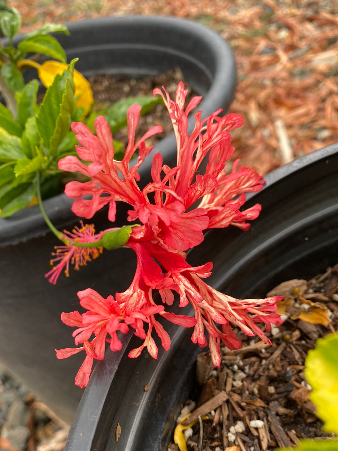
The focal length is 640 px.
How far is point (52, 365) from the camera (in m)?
0.266
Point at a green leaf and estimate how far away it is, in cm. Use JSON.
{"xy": [57, 110], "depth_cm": 20.7}
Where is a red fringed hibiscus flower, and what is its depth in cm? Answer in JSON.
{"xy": [163, 233], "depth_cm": 16.8}
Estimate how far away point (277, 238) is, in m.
0.198
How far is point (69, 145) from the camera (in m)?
0.216
